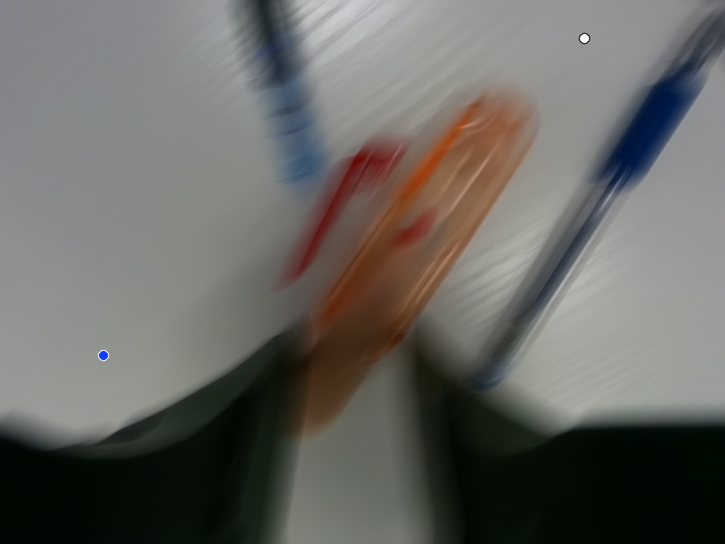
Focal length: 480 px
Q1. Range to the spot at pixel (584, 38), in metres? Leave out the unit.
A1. 0.134

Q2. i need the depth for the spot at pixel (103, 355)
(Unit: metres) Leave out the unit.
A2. 0.163

